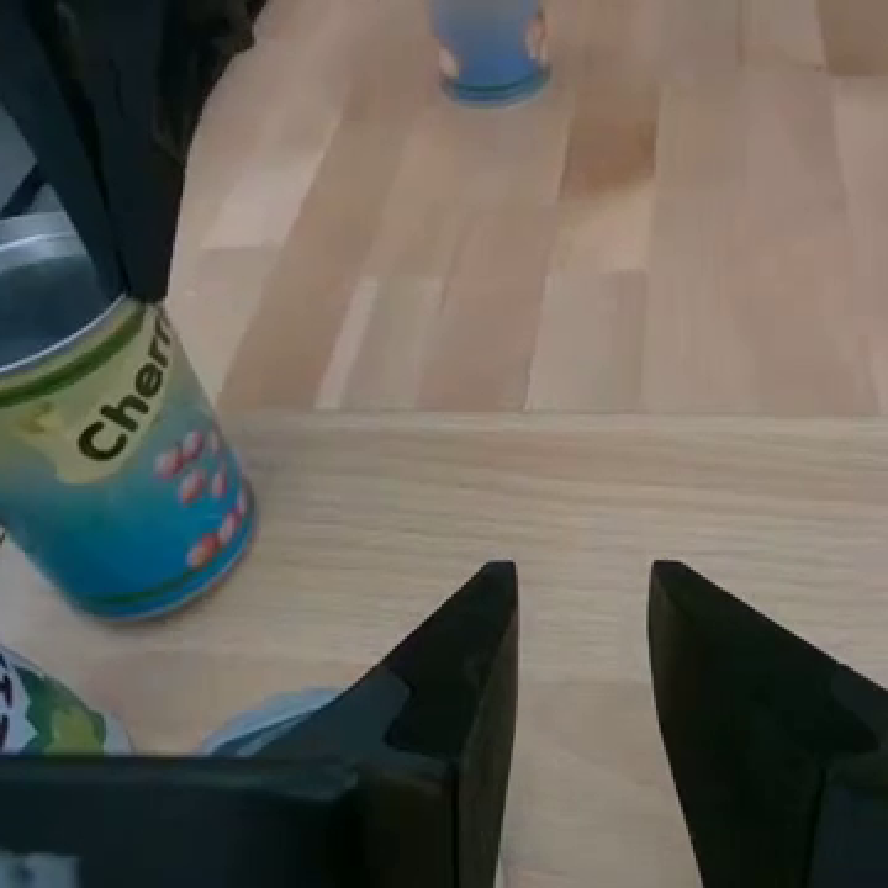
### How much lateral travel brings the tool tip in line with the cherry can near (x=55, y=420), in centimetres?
11.5 cm left

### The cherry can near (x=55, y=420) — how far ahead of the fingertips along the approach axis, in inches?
3.1 in

